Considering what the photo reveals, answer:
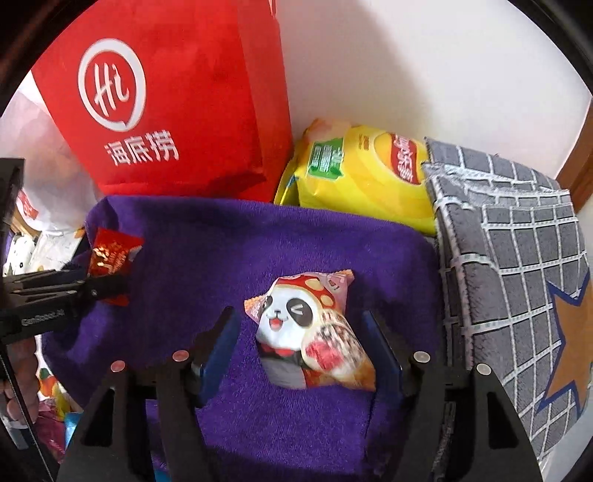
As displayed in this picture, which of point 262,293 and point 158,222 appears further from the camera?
point 158,222

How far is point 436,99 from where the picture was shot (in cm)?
16.9

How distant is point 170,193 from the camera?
17.9 cm

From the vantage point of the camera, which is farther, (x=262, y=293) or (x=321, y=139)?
(x=321, y=139)

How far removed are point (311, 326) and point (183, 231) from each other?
0.506 ft

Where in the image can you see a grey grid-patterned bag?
(519, 267)

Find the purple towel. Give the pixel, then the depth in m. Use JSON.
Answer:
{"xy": [222, 252], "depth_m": 0.180}

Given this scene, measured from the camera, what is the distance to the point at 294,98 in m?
0.20

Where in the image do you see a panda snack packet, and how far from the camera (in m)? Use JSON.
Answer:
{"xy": [311, 334], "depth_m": 0.094}

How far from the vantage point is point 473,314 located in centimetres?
9.8

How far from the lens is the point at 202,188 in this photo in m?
0.17

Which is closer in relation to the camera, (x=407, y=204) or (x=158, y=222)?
(x=407, y=204)

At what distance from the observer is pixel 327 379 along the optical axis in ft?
0.28

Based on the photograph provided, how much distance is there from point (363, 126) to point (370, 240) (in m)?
0.12

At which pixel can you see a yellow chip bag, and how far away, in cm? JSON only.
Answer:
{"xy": [363, 174], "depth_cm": 17.0}

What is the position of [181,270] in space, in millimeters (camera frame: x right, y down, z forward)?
(-101, 15, 176)

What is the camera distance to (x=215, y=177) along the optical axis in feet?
0.51

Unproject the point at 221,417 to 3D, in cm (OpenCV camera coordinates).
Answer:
(-5.4, 11.2, 11.9)

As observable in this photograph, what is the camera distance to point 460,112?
0.17 meters

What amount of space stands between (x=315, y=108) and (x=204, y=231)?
6.63 inches

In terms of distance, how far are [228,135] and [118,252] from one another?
0.14 m
